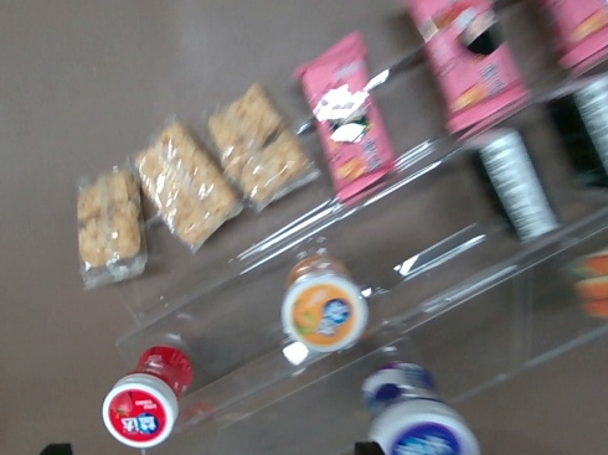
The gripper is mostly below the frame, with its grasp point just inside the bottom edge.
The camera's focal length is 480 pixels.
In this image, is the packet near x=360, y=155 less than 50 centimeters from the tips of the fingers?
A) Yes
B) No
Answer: A) Yes
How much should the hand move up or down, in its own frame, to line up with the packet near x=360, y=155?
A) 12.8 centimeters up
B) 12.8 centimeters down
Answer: A) 12.8 centimeters up
